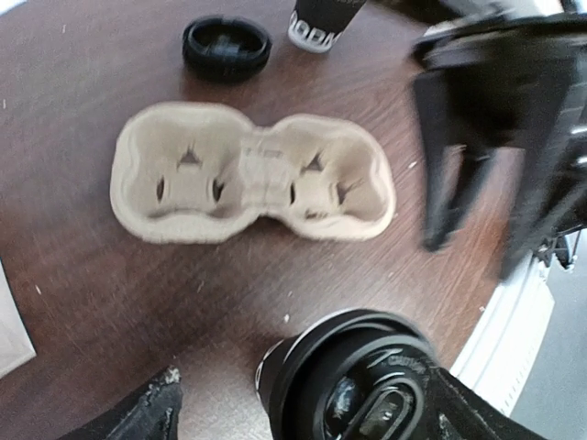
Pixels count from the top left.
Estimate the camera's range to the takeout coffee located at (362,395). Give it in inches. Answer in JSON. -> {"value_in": 4.2}
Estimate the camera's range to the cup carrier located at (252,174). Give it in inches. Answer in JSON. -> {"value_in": 8.3}
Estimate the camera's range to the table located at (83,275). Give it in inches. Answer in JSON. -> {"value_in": 7.3}
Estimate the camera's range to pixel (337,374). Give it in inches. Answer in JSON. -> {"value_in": 4.2}
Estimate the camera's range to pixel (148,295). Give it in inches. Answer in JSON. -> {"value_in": 7.9}
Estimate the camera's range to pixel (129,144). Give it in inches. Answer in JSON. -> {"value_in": 7.3}
